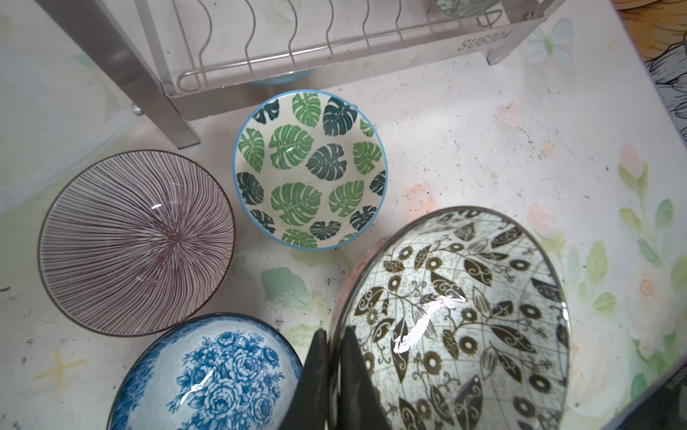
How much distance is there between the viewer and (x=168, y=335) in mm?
153

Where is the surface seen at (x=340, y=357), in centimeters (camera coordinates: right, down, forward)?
(0.2, 4.5, 7.8)

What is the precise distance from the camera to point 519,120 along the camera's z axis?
311 mm

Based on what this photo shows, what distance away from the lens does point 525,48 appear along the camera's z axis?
13.16 inches

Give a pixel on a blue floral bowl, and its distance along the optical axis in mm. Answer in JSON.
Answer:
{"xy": [208, 375], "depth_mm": 190}

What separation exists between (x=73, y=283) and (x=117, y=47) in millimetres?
140

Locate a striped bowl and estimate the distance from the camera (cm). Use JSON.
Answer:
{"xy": [137, 242], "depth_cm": 19.3}

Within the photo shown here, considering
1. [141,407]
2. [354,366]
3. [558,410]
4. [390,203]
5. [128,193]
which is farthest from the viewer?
[390,203]

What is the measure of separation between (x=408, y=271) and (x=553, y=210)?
0.28 m

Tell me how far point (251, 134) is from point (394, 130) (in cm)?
15.9

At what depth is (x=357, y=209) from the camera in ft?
0.69

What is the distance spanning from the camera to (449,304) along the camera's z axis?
5.60 inches

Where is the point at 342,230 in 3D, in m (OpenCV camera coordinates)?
(0.006, 0.017, 0.198)

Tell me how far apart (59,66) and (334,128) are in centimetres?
25.6

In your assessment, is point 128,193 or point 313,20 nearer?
point 128,193

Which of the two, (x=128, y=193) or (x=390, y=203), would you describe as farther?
(x=390, y=203)

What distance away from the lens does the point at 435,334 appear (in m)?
0.14

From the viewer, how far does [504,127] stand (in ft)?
1.00

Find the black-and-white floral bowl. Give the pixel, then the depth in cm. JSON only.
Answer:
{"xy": [457, 320], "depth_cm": 14.1}

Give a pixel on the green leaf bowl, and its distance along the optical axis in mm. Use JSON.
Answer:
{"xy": [310, 169], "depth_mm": 237}

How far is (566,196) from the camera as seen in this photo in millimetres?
305
